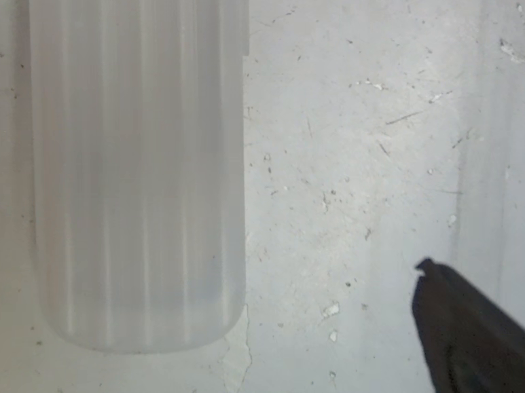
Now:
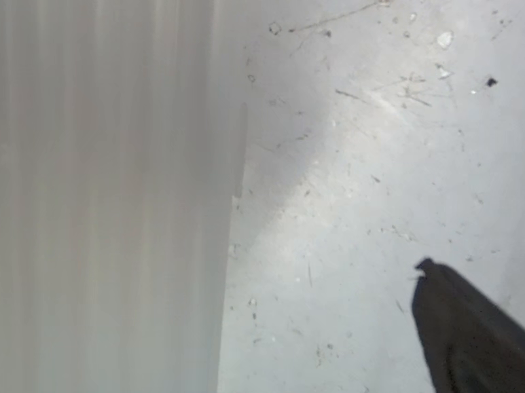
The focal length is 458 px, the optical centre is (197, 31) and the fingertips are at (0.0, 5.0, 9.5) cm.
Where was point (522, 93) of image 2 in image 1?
out of view
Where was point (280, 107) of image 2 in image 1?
out of view
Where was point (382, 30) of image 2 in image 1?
out of view
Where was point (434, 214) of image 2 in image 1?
[397, 66]
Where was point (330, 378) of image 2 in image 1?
[337, 223]
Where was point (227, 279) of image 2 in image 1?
[245, 140]
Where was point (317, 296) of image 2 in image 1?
[317, 146]
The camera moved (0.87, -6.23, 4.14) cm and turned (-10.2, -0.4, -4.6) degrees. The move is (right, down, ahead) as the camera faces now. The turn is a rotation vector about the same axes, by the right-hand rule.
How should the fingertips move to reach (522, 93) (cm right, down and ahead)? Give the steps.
Same point in image 1: out of view, so can't triangulate
Depth by eye ≈ 12.4 cm
Right of the camera = (x - centre x) · depth / focal length = (522 - 197) · 12.4 / 458 = 8.8 cm
Down from the camera = (y - centre y) · depth / focal length = (93 - 31) · 12.4 / 458 = 1.7 cm
From the fingertips = (right, down, depth) - fingertips = (8.8, 1.7, 12.4) - (0.0, 5.0, 9.5) = (8.8, -3.3, 2.9) cm
Between the fingers? no
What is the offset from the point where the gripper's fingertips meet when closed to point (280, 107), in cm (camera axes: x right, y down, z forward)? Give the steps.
Same point in image 1: out of view, so can't triangulate
Depth by eye ≈ 12.7 cm
Right of the camera = (x - centre x) · depth / focal length = (280 - 197) · 12.7 / 458 = 2.3 cm
Down from the camera = (y - centre y) · depth / focal length = (107 - 31) · 12.7 / 458 = 2.1 cm
From the fingertips = (right, down, depth) - fingertips = (2.3, 2.1, 12.7) - (0.0, 5.0, 9.5) = (2.3, -2.9, 3.2) cm
Between the fingers? no
